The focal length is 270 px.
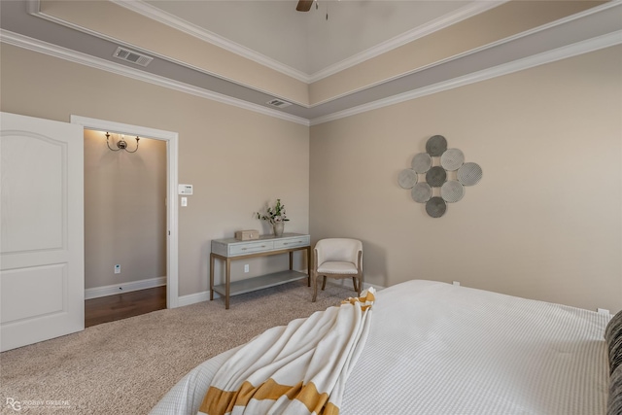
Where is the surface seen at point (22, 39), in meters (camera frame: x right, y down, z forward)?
(-2.54, -1.48, 2.40)

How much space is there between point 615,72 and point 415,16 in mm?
1760

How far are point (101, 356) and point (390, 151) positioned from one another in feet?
12.2

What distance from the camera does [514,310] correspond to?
164cm

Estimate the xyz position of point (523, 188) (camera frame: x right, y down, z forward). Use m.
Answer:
(2.11, -0.19, 2.70)

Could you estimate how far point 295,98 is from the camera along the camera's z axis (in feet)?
12.5

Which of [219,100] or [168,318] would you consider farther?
[219,100]

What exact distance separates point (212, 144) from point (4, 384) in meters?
2.81

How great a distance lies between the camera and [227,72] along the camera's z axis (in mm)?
3145

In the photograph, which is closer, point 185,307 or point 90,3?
point 90,3

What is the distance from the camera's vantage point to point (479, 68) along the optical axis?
286cm

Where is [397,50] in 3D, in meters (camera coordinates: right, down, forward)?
(0.96, -1.77, 3.05)

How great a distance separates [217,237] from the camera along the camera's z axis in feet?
12.1

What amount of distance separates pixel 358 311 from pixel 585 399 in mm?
833

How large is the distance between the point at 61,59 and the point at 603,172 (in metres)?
5.02

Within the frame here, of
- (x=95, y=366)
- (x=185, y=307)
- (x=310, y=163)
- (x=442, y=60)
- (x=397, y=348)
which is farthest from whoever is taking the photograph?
(x=310, y=163)

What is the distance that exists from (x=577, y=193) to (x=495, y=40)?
5.10ft

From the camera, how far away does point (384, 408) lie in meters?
0.82

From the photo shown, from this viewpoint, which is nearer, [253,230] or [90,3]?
[90,3]

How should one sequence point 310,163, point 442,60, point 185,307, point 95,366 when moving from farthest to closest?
point 310,163
point 185,307
point 442,60
point 95,366

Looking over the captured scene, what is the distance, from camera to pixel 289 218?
446 cm

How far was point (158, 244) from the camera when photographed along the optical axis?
4.29 m

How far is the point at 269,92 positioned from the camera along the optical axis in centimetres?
352
